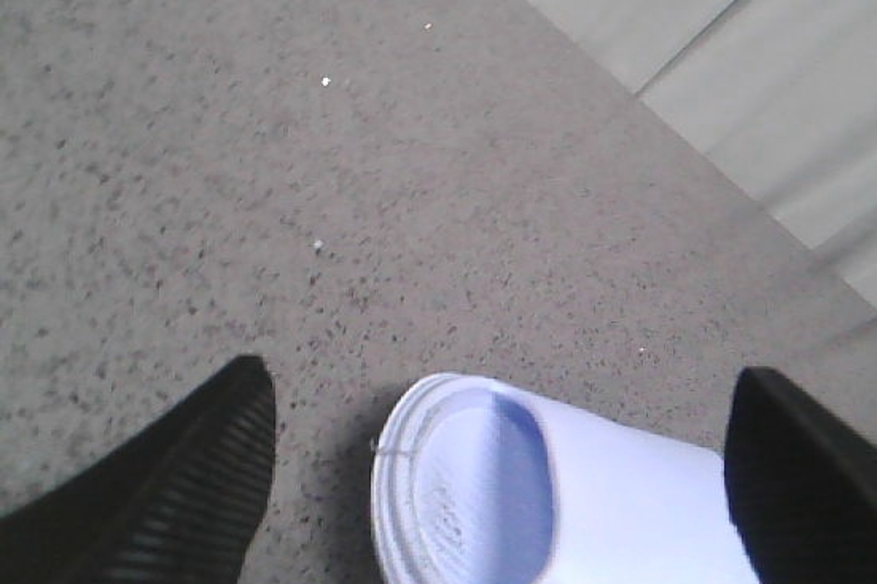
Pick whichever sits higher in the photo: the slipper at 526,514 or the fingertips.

the fingertips

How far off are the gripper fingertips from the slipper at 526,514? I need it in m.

0.136

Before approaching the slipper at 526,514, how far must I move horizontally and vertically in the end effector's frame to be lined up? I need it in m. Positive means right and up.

(0.006, -0.101)

